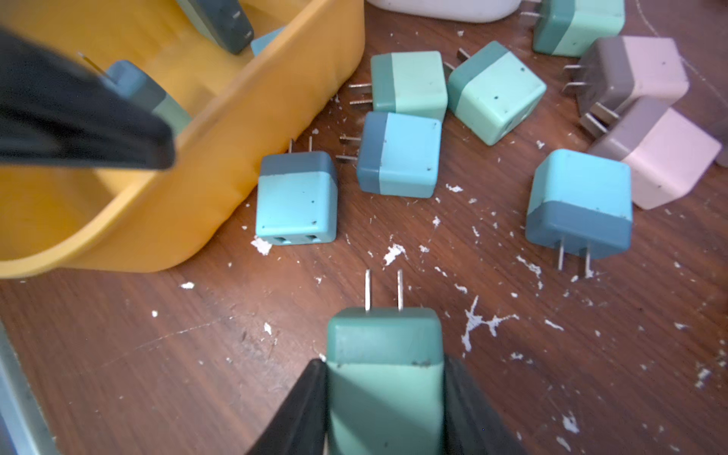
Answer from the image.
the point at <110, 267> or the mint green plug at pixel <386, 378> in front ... The mint green plug at pixel <386, 378>.
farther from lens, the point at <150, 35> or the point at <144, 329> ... The point at <150, 35>.
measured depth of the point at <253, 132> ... 136 millimeters.
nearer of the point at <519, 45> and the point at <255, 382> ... The point at <255, 382>.
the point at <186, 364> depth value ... 150 millimeters.
